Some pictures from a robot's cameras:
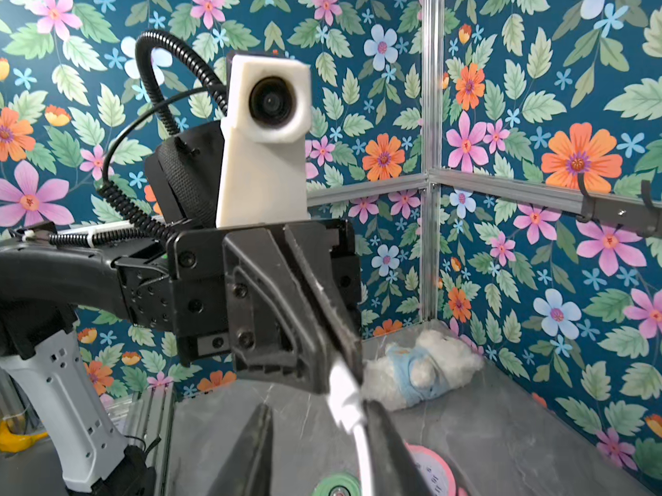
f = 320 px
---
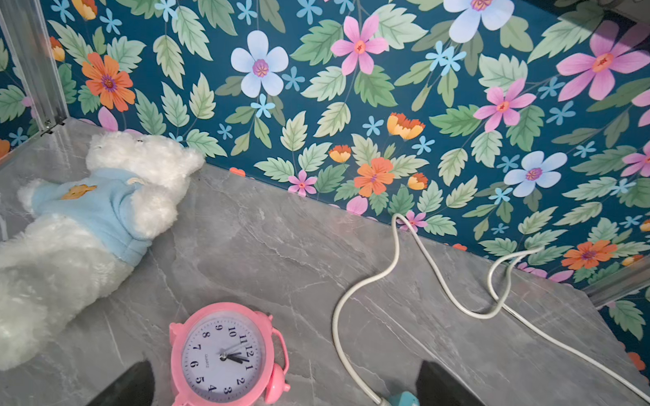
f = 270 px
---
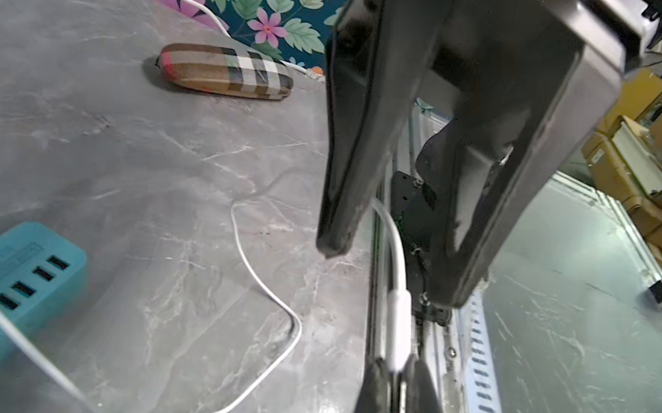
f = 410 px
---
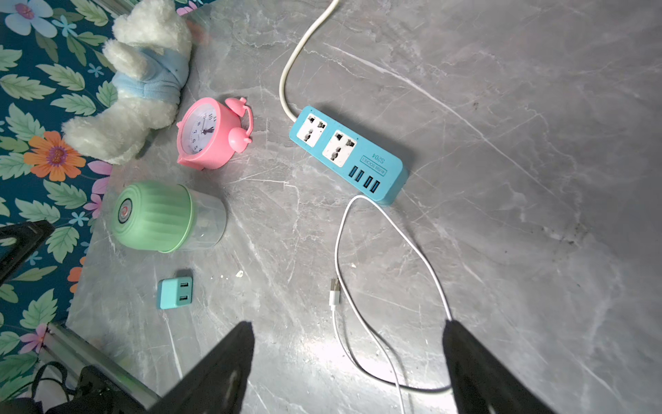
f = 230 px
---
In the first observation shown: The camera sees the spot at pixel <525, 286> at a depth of 27 inches.
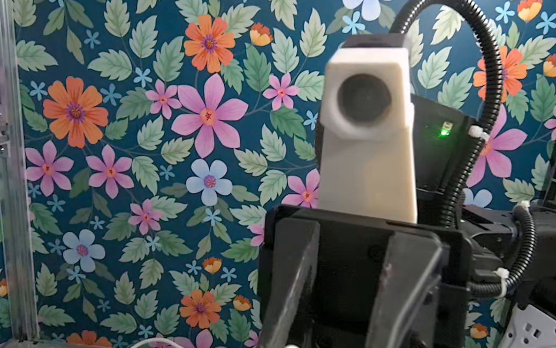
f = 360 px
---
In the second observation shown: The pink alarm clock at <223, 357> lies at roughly 10 inches from the camera.
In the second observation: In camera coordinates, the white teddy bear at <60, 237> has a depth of 9 inches.
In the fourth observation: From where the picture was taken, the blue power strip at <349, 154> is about 10 inches away.
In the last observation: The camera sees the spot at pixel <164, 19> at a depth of 25 inches.
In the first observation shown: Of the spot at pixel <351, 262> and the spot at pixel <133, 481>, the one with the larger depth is the spot at pixel <133, 481>.
